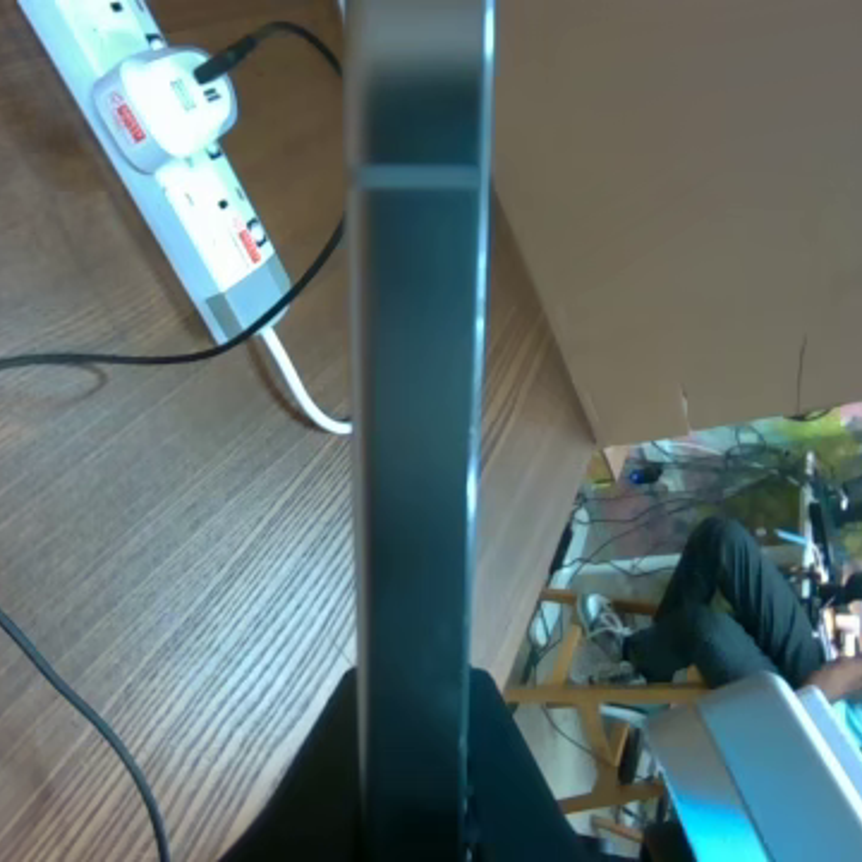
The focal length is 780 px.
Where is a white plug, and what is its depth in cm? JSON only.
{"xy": [166, 116], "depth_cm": 37.0}
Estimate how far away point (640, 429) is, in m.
0.882
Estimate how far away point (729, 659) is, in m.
1.622
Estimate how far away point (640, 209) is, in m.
0.729
